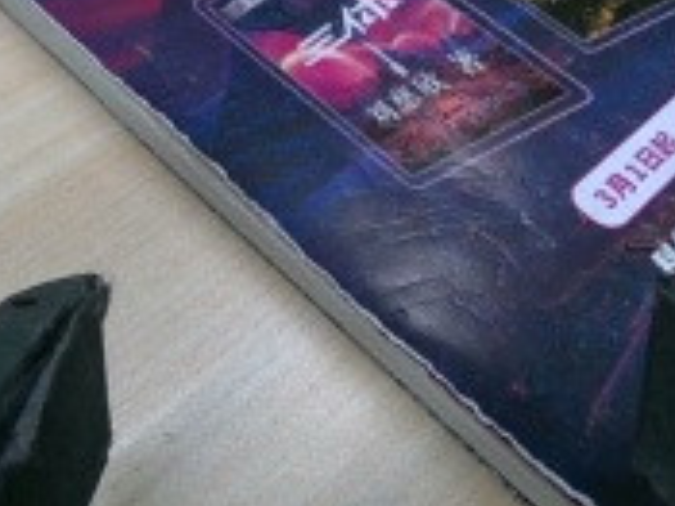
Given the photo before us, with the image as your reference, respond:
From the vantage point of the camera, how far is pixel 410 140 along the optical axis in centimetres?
14.2

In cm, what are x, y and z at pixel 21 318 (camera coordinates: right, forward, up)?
(-3.0, 7.8, -0.6)

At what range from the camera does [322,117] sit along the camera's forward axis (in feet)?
0.467

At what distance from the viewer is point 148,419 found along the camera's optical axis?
0.120 m

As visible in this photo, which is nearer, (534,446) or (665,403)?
(665,403)

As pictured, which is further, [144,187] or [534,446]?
[144,187]

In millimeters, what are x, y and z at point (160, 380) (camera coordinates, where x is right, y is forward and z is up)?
(-26, 123, -19)

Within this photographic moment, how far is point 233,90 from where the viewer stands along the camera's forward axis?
5.67 inches

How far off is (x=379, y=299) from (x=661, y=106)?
6.7 cm

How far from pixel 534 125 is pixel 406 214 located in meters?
0.031

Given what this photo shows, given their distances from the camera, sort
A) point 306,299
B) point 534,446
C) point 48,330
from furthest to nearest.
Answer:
1. point 306,299
2. point 534,446
3. point 48,330

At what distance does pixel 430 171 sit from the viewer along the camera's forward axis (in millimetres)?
139

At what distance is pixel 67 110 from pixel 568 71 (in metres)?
0.091

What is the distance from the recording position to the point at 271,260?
13.4 cm

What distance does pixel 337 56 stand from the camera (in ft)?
0.495

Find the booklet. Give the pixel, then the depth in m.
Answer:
(495, 94), 0.149 m

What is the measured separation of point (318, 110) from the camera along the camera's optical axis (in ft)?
0.471

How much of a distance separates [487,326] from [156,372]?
0.049m
